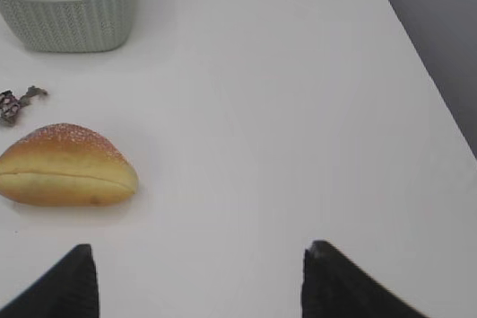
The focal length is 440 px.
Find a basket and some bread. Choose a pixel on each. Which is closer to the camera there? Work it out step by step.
Basket: pixel (62, 8), depth: about 44.1 cm
Bread: pixel (64, 165), depth: about 34.2 cm
Comparison: 34.2 < 44.1
Closer: bread
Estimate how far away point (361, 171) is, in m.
0.41
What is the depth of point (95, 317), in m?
0.11
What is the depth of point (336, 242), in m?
0.37
